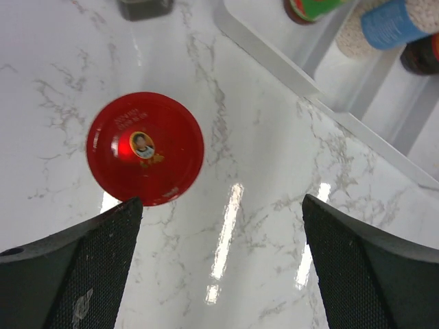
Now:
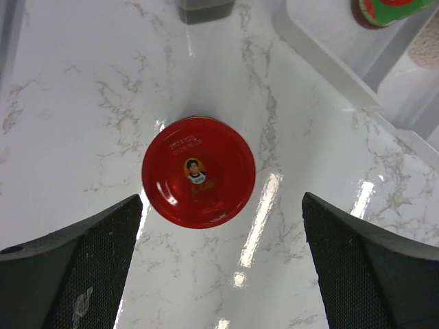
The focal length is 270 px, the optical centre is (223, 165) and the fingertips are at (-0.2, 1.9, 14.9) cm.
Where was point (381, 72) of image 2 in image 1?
[317, 63]
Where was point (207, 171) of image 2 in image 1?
[155, 144]
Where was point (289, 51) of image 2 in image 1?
[232, 46]
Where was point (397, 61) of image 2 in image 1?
[327, 50]
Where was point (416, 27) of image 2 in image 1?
[340, 20]
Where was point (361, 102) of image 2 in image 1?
[302, 91]
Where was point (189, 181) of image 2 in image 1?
[137, 156]
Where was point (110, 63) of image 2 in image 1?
[50, 61]
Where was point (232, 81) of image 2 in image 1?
[179, 76]
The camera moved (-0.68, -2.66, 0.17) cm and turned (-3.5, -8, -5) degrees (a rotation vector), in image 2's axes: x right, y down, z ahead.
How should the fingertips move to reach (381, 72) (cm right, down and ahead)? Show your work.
Same point in image 1: (317, 63)
Lens distortion: small
Corrected for the turn = (317, 63) rotated by (3.5, 8, 5) degrees = (375, 47)
Disparity in y = 47 − 72 = -25 px
Pixels from centre = 47 − 165 = -118 px
Depth = (focal length × move down − pixels from centre × move ahead) ÷ disparity = (270 × (-2.66) − (-118) × 0.17) ÷ (-25) = (-718.2 − (-20.06)) ÷ (-25) = -698.14 ÷ (-25) = 27.9 cm
Right of the camera ≈ 16.6 cm
Down from the camera ≈ -9.7 cm
Offset = (right, down, depth) − fingertips = (16.6, -9.7, 27.9) − (-0.2, 1.9, 14.9) = (16.8, -11.6, 13.0) cm
If I closed now, would that point be between the fingertips? no
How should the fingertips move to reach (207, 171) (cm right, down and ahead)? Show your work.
Same point in image 1: (155, 144)
Lens distortion: small
Corrected for the turn = (155, 144) rotated by (3.5, 8, 5) degrees = (196, 124)
Disparity in y = 124 − 171 = -47 px
Pixels from centre = 124 − 165 = -41 px
Depth = (focal length × move down − pixels from centre × move ahead) ÷ disparity = (270 × (-2.66) − (-41) × 0.17) ÷ (-47) = (-718.2 − (-6.97)) ÷ (-47) = -711.23 ÷ (-47) = 15.1 cm
Right of the camera = (x − centre x) × depth ÷ focal length = (207 − 223) × 15.1 ÷ 270 = -0.9 cm
Down from the camera = (y − centre y) × depth ÷ focal length = (171 − 165) × 15.1 ÷ 270 = 0.3 cm
Offset = (right, down, depth) − fingertips = (-0.9, 0.3, 15.1) − (-0.2, 1.9, 14.9) = (-0.7, -1.6, 0.2) cm
If I closed now, would that point be between the fingertips? maybe
